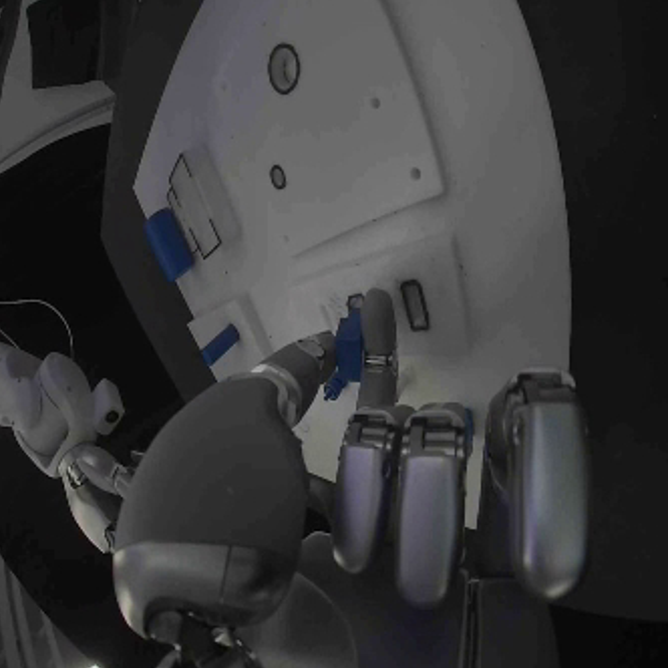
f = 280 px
Depth check: is the spot at pixel (149, 184) in front of the spot at pixel (530, 246) from the camera's point of view?
1: No
2: Yes
=> 1
Tell me if the spot at pixel (407, 212) is nearer to the camera than 0.073 m.
1: Yes
2: No
=> 2
Say the depth of the spot at pixel (290, 270).
1: 0.090 m
2: 0.868 m
3: 0.192 m
4: 0.408 m
=> 3
Can you see whether the spot at pixel (147, 318) or the spot at pixel (252, 198) is farther from the camera?
1: the spot at pixel (252, 198)
2: the spot at pixel (147, 318)
=> 2
Please compute the straight-line distance between the spot at pixel (497, 310) and the spot at pixel (149, 184).
1: 0.074 m
2: 0.724 m
3: 0.159 m
4: 0.339 m
=> 4
Give me the range from the camera to the spot at pixel (497, 310).
1: 0.055 m
2: 0.119 m
3: 0.025 m
4: 0.012 m
=> 2
How far is it from the spot at pixel (530, 246) over to the spot at pixel (407, 212)?
1: 0.058 m
2: 0.029 m
=> 1
